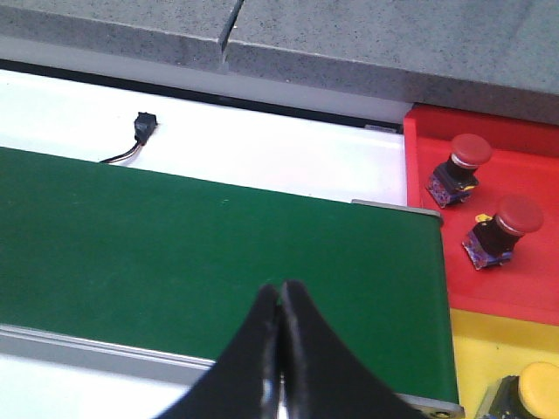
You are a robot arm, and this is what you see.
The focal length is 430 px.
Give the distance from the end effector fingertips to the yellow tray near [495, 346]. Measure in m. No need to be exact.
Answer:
0.32 meters
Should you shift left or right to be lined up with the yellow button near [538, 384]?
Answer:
Right
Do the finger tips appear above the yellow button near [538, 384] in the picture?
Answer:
Yes
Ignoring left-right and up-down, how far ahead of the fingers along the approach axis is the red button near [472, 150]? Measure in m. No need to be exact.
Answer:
0.30 meters
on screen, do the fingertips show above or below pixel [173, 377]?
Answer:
Above
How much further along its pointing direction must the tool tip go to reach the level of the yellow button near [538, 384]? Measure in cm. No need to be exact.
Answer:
12 centimeters
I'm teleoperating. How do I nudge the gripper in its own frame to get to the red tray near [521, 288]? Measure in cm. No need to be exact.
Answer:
Right 22 centimeters, down 15 centimeters and forward 25 centimeters
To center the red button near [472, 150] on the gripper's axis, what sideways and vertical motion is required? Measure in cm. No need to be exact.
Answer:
Right 18 centimeters and down 3 centimeters
